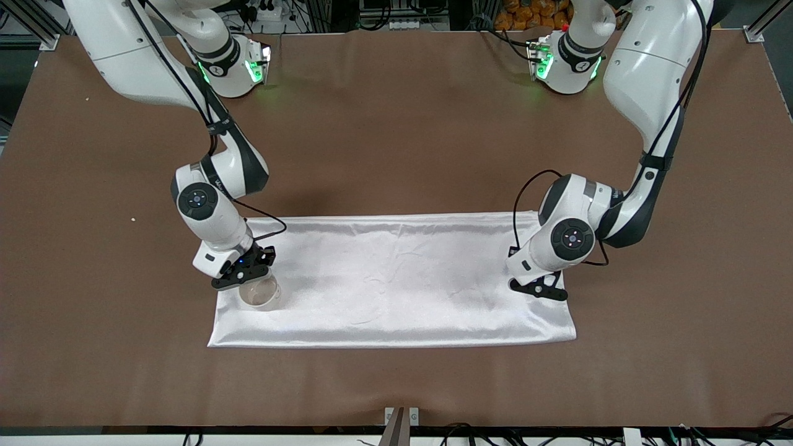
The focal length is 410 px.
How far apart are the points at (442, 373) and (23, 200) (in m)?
1.278
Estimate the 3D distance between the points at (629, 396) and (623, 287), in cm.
26.1
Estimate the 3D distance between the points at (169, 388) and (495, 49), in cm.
133.6
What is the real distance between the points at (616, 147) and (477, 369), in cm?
75.4
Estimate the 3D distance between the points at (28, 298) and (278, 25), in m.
1.780
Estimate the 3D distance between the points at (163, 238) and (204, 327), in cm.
28.3
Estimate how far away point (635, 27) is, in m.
0.619
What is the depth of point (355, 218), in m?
1.109
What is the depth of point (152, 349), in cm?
102.3
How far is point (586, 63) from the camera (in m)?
1.159
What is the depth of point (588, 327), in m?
1.012
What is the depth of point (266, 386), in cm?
98.7
